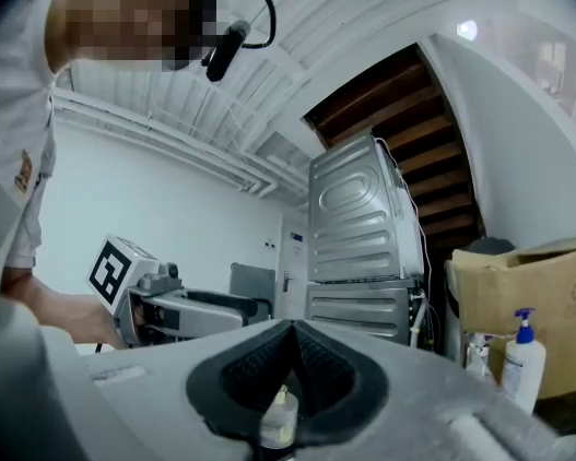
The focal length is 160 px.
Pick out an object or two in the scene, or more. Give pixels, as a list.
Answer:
- bottle (279,415)

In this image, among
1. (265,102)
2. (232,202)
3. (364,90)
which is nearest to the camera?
(364,90)

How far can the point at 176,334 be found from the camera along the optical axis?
0.414 ft

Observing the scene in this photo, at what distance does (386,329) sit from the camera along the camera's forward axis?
1.639ft

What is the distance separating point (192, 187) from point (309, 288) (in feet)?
6.472

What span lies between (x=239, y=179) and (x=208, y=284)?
4.946 feet

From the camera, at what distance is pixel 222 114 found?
5.329 feet

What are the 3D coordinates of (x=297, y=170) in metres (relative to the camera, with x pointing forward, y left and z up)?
(2.084, -0.125, 0.778)

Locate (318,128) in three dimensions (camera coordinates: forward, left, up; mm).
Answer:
(1571, -316, 1082)

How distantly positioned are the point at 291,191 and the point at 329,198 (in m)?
2.031

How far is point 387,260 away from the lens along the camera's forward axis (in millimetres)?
583

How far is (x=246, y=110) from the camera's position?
1538mm

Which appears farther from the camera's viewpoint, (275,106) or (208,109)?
(208,109)

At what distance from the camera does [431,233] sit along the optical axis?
1645 millimetres

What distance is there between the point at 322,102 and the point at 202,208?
1.909 metres

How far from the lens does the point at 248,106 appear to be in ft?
4.950

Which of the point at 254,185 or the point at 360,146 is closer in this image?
the point at 360,146

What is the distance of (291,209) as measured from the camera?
3.041 meters
